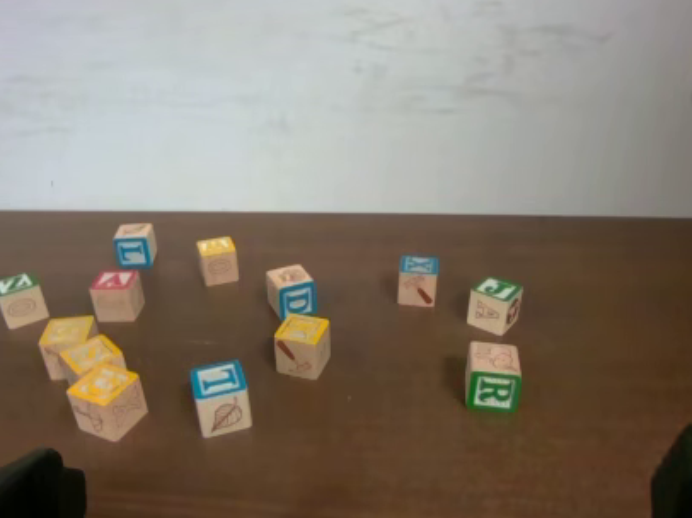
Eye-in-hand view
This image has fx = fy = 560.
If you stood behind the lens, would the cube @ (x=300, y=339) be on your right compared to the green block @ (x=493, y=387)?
no
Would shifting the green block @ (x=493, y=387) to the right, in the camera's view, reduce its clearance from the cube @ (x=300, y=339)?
no
